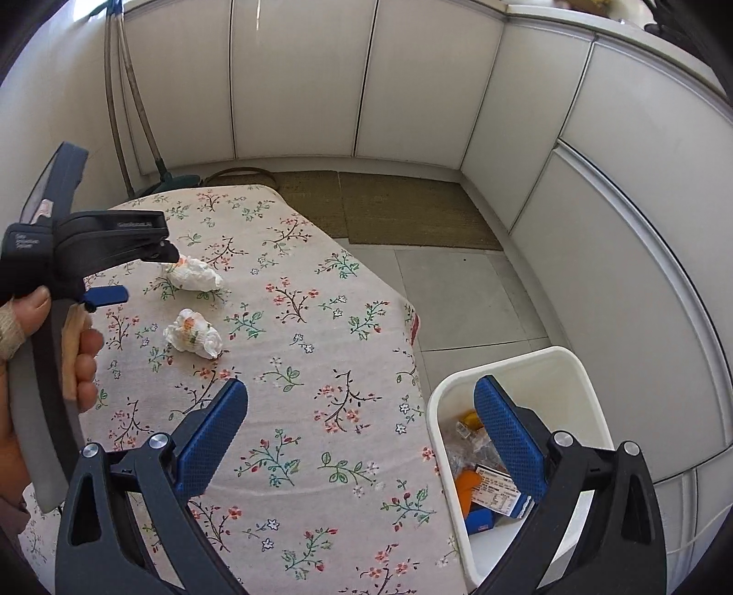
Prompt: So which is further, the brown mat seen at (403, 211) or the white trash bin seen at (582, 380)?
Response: The brown mat

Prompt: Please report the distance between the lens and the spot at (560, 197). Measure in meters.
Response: Around 0.491 metres

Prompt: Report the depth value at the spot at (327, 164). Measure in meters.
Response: Around 0.884 metres

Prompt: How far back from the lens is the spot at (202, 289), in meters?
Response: Around 0.245 metres

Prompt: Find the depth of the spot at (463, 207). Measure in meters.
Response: Around 0.909 metres

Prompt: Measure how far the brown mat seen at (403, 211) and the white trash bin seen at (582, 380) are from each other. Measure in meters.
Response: Around 0.707 metres

